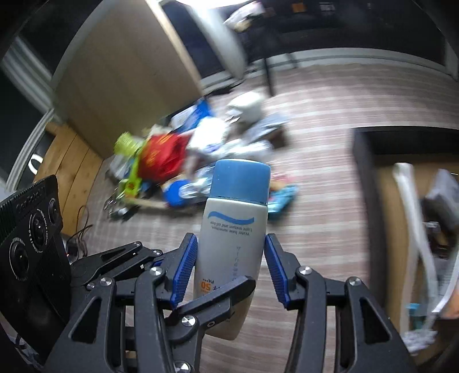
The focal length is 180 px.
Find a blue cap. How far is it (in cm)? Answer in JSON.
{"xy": [241, 179], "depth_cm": 11.2}
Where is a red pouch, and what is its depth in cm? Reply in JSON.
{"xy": [163, 158], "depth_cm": 30.0}
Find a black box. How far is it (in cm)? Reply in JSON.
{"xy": [361, 172], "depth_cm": 17.0}
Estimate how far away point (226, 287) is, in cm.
8.4
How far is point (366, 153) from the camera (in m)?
0.152
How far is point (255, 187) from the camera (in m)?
0.112
